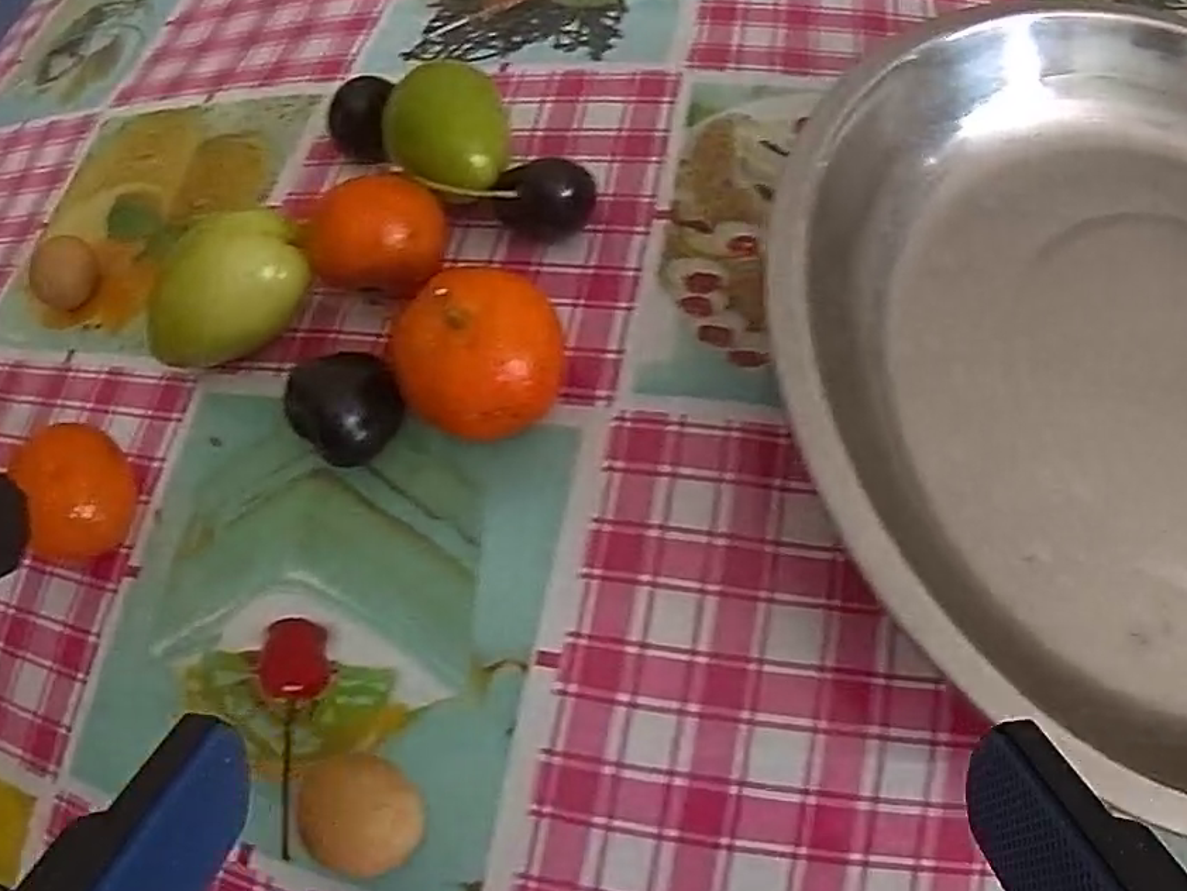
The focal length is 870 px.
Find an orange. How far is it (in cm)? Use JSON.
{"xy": [480, 336], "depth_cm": 18.2}
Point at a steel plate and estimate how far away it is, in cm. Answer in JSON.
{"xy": [1167, 412], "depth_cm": 18.3}
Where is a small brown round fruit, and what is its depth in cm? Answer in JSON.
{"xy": [361, 814], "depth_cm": 15.4}
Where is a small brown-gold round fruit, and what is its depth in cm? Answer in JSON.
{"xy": [64, 265], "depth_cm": 24.0}
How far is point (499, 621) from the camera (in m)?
0.187
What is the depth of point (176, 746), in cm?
9.0
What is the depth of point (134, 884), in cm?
7.3
